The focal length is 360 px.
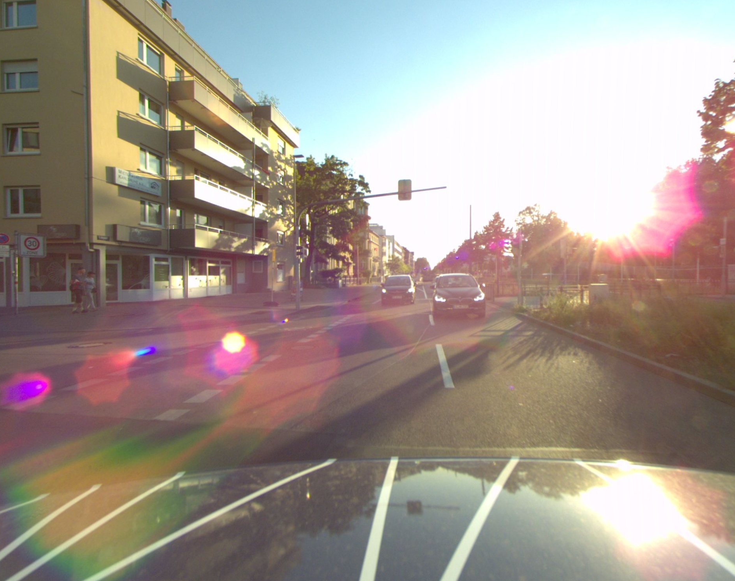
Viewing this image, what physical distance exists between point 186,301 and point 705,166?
71.6 meters

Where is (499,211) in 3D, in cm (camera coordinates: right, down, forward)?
(988, -582, 2544)

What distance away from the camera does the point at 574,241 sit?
1683 inches

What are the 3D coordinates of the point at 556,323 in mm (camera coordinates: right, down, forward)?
(5437, 944, 9811)

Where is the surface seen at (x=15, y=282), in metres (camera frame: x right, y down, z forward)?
(-13.37, -0.33, 14.82)

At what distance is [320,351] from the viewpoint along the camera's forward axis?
7974mm

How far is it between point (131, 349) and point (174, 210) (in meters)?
14.6

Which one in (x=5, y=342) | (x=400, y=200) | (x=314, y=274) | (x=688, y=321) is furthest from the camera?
(x=314, y=274)

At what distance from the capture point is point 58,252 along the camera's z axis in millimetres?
17924

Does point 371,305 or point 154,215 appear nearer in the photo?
point 371,305

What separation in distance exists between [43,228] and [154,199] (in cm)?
474

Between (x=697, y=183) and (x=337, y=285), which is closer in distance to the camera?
(x=337, y=285)

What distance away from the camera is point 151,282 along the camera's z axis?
65.8 feet

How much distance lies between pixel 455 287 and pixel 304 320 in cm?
663

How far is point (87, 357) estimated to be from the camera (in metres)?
8.19

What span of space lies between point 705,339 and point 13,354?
13.8m

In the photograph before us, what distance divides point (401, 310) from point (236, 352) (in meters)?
9.61

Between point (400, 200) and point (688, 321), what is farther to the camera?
point (400, 200)

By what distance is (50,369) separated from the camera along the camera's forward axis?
7132mm

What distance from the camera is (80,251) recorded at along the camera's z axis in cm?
1683

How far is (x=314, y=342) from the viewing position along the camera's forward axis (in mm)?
9003

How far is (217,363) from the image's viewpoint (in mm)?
7160

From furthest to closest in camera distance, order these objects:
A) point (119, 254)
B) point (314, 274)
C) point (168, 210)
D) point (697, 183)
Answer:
point (697, 183), point (314, 274), point (168, 210), point (119, 254)
